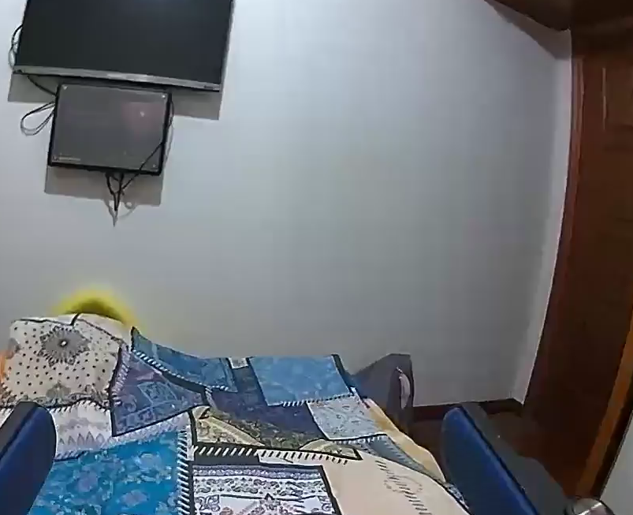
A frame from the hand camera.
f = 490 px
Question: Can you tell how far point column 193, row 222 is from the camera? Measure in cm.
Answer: ~168.0 cm

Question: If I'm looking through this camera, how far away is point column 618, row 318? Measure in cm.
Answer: ~179.6 cm

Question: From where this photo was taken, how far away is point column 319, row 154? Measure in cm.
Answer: ~180.9 cm

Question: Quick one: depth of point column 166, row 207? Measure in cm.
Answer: ~163.7 cm

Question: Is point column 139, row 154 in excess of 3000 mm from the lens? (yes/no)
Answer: No

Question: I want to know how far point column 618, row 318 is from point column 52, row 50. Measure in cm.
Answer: ~242.3 cm

